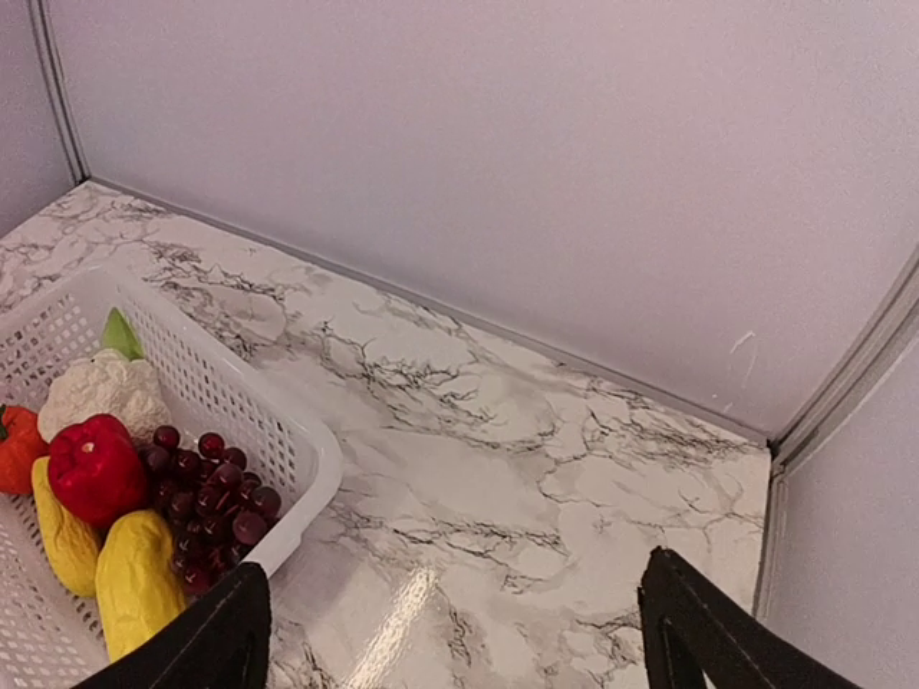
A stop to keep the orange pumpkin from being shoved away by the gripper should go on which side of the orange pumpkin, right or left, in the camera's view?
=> left
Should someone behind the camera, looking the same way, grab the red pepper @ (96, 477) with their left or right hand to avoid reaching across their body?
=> left
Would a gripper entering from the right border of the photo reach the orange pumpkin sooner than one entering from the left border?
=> no
